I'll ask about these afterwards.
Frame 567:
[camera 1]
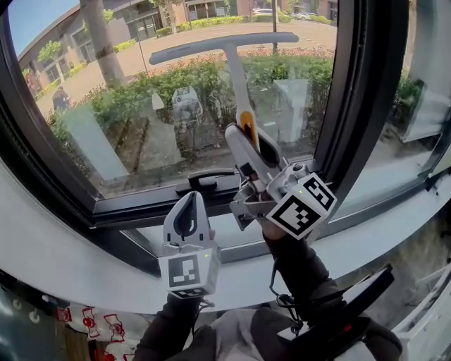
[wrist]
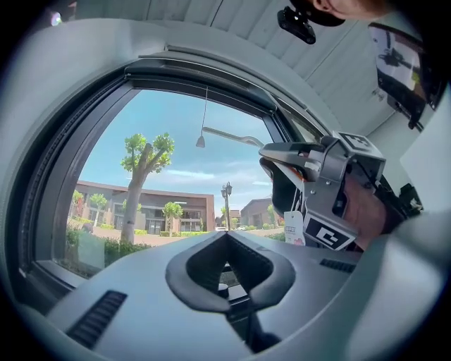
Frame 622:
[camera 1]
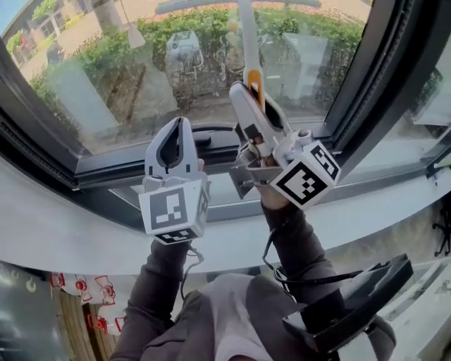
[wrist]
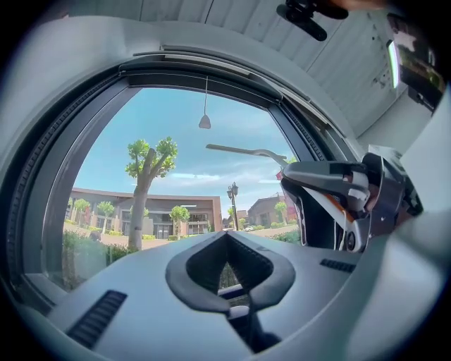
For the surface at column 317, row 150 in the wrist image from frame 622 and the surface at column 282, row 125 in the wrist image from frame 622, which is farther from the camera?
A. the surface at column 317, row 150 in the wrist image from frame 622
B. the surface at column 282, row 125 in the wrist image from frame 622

B.

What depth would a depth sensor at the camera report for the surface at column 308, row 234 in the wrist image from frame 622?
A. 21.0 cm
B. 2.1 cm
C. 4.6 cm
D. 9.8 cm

D.

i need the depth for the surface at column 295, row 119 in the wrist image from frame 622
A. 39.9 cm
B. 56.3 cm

A.

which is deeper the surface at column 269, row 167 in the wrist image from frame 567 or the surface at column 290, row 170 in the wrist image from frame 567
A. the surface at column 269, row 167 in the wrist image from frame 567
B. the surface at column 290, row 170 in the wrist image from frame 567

A.

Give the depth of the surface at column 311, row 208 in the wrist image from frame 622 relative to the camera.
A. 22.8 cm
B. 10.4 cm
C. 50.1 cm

B.

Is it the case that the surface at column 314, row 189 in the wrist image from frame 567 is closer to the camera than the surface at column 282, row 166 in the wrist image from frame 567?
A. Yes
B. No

A.

